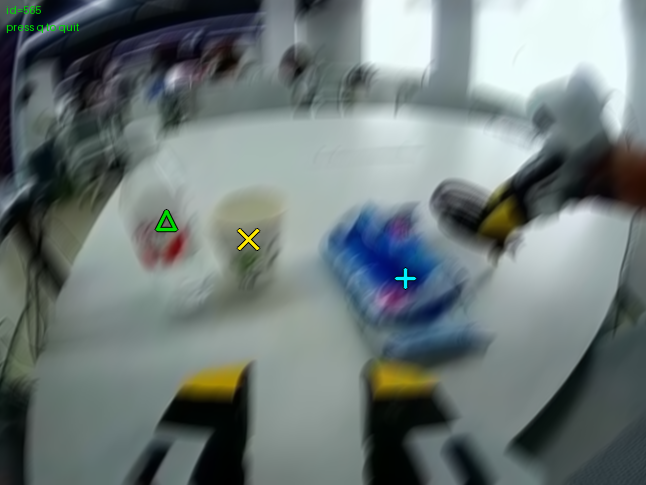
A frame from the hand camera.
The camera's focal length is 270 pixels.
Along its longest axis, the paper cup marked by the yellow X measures 8.8 centimetres.
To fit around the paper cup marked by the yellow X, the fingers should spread 6.2 centimetres.
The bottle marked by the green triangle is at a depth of 19.2 centimetres.
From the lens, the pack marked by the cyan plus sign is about 24.4 centimetres away.
